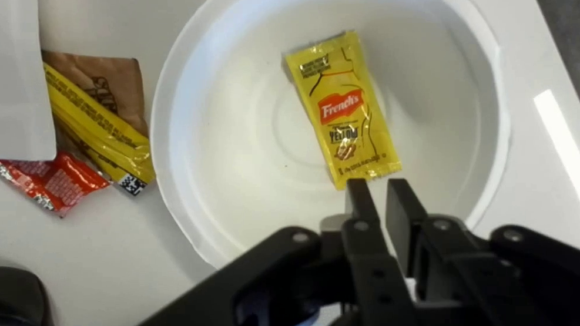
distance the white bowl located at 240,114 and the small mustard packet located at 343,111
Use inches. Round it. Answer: 2
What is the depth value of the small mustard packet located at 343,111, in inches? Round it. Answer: 8
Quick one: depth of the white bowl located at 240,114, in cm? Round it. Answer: 21
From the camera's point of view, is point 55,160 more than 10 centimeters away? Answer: yes
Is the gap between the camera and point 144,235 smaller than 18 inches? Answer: yes
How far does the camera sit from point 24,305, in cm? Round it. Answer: 22
